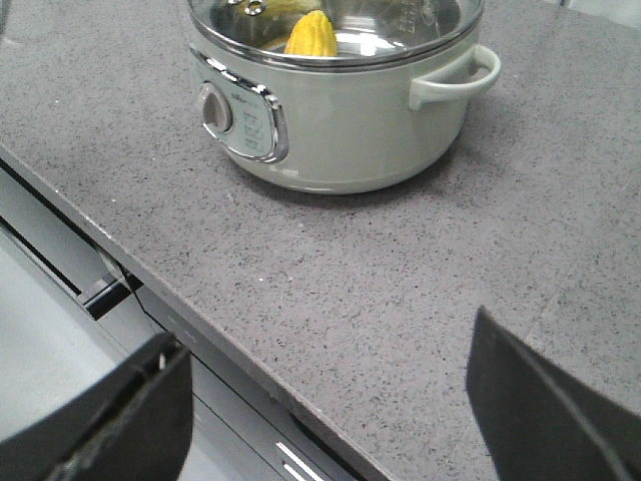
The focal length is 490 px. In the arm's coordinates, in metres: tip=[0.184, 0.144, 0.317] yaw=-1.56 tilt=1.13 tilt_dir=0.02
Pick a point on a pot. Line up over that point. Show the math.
Pot: at (355, 120)
Going straight down, the gripper lands: below the image
Error right in the image ~ 0.020 m
Error up in the image ~ 0.245 m
Image right, in the arm's axes = (cos(yaw), sin(yaw)) = (cos(-1.56), sin(-1.56)) = (0.011, -1.000)
Image up, in the arm's axes = (-sin(yaw), cos(yaw)) = (1.000, 0.011)
Move = error right * image right + error up * image up = 0.020 * (0.011, -1.000) + 0.245 * (1.000, 0.011) = (0.245, -0.017) m
Goal = tip + move = (0.184, 0.144) + (0.245, -0.017) = (0.429, 0.127) m
Distance to move = sqrt(0.245**2 + (-0.017)**2) = 0.246 m
Already lined up (within 0.02 m)? 0.246 >= 0.02, so no
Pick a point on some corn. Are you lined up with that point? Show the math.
Corn: at (312, 37)
Going straight down, the gripper lands: below the image
Error right in the image ~ -0.010 m
Error up in the image ~ 0.370 m
Image right, in the arm's axes = (cos(yaw), sin(yaw)) = (cos(-1.56), sin(-1.56)) = (0.011, -1.000)
Image up, in the arm's axes = (-sin(yaw), cos(yaw)) = (1.000, 0.011)
Move = error right * image right + error up * image up = -0.010 * (0.011, -1.000) + 0.370 * (1.000, 0.011) = (0.370, 0.014) m
Goal = tip + move = (0.184, 0.144) + (0.370, 0.014) = (0.554, 0.158) m
Distance to move = sqrt(0.370**2 + 0.014**2) = 0.370 m
Lined up (within 0.02 m)? 0.370 >= 0.02, so no
